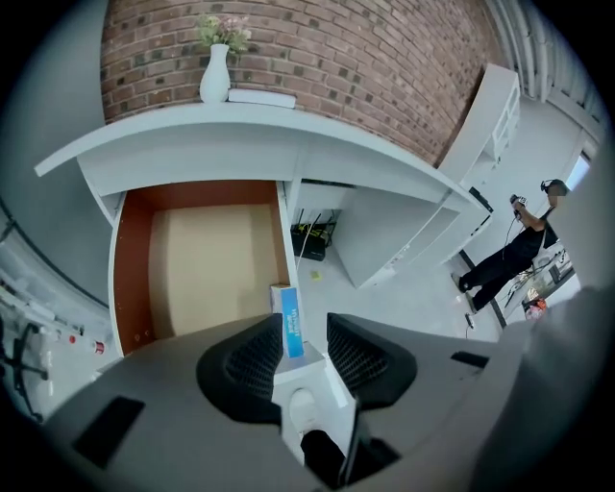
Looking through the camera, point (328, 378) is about 0.55 m away.
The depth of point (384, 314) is 0.83 m.
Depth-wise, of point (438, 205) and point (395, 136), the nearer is point (438, 205).
